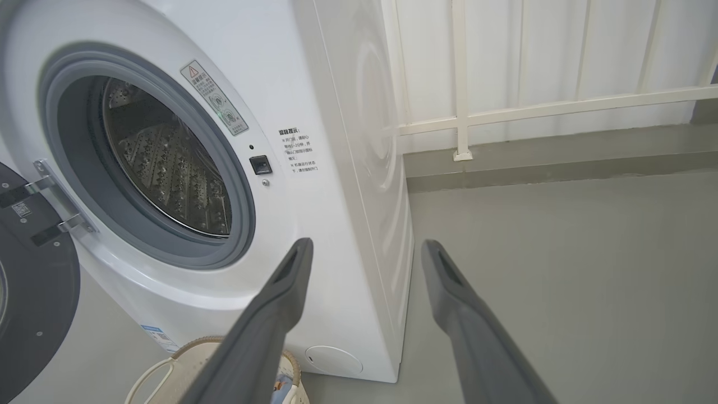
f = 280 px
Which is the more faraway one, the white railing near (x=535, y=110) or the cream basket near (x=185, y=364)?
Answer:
The white railing
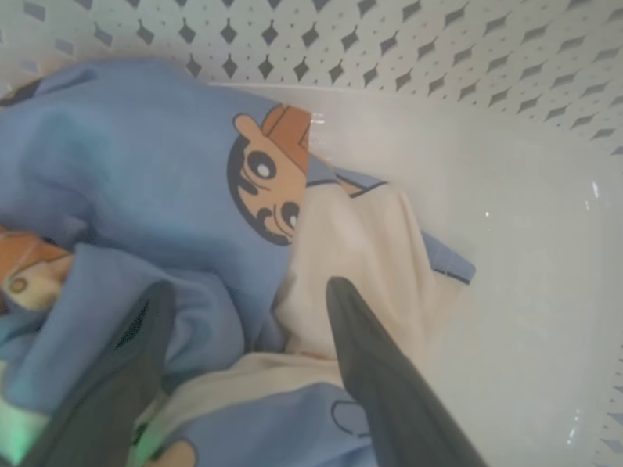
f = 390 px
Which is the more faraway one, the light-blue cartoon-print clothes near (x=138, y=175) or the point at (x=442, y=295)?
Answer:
The point at (x=442, y=295)
